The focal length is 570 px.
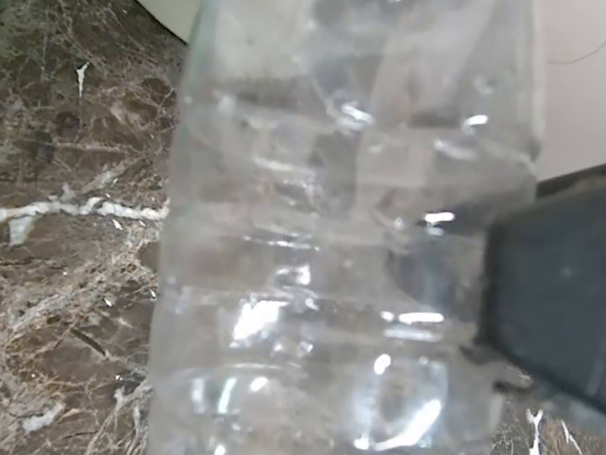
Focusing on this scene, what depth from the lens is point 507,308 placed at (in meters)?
0.06

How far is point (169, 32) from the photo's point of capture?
1.028ft

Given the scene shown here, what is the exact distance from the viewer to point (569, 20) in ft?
1.89

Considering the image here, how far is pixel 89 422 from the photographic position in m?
0.22

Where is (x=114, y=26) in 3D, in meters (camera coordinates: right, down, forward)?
(-0.094, -0.093, 0.288)

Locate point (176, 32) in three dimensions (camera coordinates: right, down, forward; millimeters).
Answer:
(-69, -97, 312)

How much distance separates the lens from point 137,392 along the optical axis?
0.24m

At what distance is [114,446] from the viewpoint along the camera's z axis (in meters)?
0.22

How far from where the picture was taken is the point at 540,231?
6.4 cm

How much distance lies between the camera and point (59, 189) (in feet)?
0.79

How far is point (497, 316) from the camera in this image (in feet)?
0.21

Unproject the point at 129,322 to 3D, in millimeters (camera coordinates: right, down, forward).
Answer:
(-74, 38, 243)
